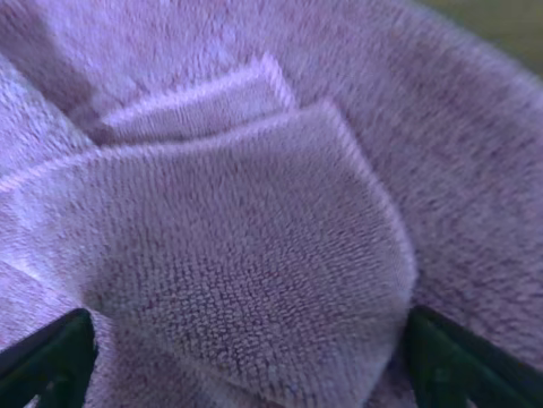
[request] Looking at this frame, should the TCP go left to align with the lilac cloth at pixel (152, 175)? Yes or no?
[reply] Yes
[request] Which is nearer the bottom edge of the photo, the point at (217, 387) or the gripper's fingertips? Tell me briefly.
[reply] The point at (217, 387) is closer to the bottom edge than the gripper's fingertips.
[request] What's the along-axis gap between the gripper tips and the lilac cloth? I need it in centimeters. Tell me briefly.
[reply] Roughly 2.7 cm.
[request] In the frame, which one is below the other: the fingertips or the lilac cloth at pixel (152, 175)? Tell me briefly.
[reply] In the frame, the fingertips are below the lilac cloth at pixel (152, 175).
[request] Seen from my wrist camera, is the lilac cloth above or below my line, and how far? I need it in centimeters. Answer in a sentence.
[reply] Jog 3.5 cm up.
